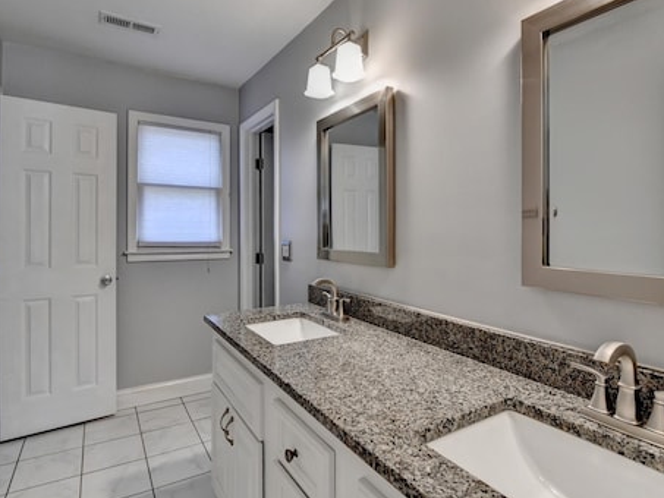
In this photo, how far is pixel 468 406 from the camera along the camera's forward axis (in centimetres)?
91

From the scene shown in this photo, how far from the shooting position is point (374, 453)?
28.7 inches

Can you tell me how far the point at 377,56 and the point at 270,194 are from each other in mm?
1807

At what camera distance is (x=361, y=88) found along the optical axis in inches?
70.9

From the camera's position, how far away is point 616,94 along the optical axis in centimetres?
90

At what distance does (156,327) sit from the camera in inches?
117

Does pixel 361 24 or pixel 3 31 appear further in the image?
pixel 3 31

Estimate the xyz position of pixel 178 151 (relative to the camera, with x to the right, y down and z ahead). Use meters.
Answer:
(-1.15, -0.74, 2.98)

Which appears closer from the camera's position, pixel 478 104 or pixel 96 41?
pixel 478 104

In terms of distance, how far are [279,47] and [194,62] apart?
0.65 meters

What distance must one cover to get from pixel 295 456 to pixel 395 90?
1.34 metres

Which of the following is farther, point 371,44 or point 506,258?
point 371,44

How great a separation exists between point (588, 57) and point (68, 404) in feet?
10.3

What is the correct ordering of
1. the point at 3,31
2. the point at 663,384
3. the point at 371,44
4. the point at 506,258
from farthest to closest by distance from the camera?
the point at 3,31 > the point at 371,44 > the point at 506,258 > the point at 663,384

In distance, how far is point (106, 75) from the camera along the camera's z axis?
2727 millimetres

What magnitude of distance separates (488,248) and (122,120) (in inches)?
105

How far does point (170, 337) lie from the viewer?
3047 mm

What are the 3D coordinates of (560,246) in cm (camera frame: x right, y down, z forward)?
(59, -1, 102)

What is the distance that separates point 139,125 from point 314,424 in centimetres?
264

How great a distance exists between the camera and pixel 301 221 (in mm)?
2384

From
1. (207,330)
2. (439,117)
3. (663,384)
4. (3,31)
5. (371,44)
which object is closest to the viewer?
(663,384)

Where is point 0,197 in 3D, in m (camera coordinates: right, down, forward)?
(-1.91, -0.31, 2.33)

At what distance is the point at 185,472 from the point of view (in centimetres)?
213
